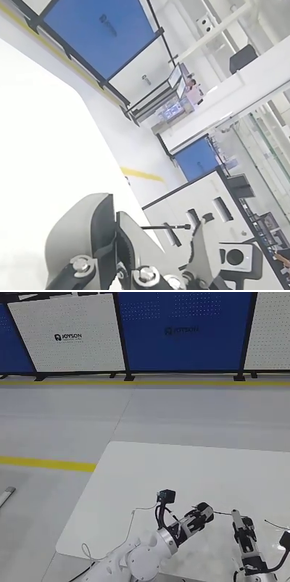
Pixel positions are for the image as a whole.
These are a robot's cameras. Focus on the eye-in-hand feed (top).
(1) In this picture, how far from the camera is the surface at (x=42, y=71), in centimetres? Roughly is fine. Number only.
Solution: 55
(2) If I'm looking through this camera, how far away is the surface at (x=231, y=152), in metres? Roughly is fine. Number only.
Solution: 5.40
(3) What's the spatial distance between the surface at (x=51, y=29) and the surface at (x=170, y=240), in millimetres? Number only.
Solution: 2222
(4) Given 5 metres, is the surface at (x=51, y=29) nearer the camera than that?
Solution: Yep.
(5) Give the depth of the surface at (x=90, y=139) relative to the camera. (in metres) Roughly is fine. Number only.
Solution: 0.58
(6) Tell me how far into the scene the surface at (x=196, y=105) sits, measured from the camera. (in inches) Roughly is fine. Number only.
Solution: 163
